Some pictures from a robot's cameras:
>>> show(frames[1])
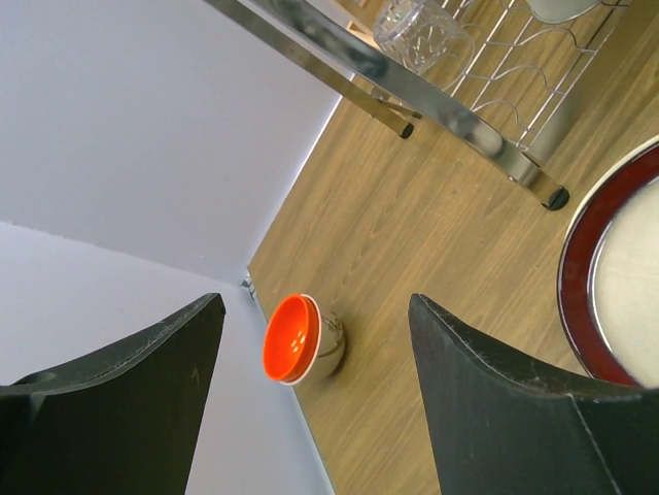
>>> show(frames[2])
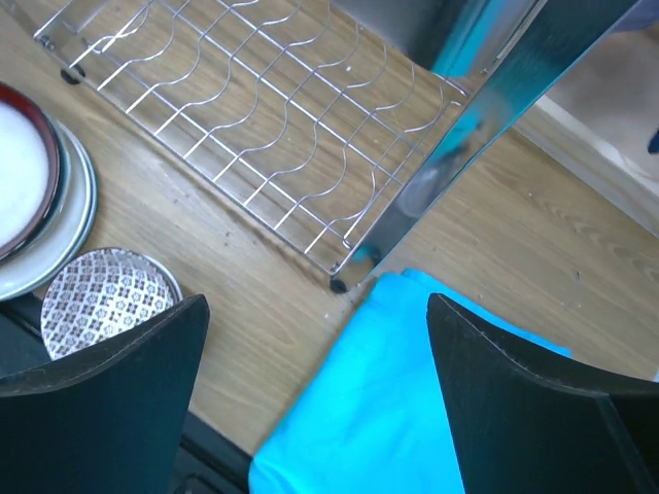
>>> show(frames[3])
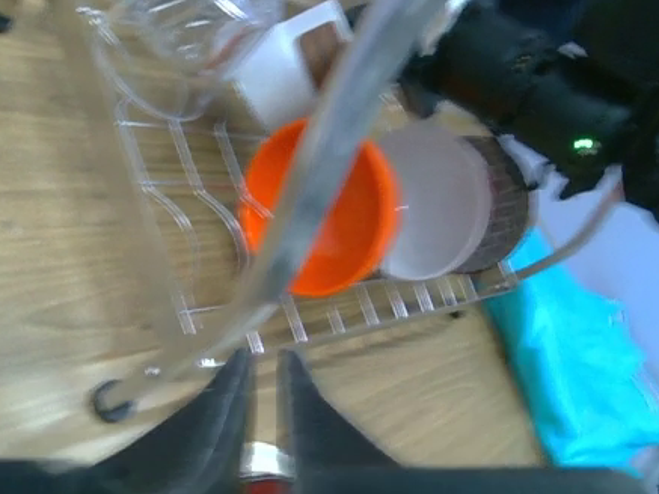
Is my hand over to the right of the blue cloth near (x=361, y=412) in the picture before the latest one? No.
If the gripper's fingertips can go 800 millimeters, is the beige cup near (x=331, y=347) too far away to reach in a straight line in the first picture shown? No.
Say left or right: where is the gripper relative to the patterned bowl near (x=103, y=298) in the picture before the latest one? right
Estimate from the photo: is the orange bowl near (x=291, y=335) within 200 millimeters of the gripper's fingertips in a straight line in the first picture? No.
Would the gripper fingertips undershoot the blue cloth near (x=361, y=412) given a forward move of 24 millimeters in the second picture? Yes.
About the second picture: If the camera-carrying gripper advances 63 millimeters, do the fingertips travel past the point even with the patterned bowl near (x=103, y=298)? No.
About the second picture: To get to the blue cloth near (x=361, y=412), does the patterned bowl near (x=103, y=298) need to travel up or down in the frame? down
